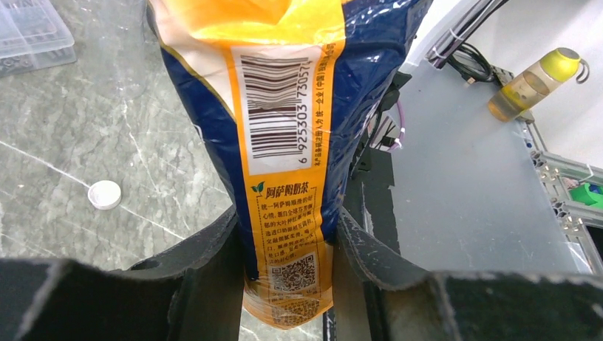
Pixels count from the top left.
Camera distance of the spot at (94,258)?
about 33.0cm
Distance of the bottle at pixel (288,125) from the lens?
about 8.0cm
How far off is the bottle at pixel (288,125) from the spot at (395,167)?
about 48.5cm
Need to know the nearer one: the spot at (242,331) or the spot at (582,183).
the spot at (242,331)
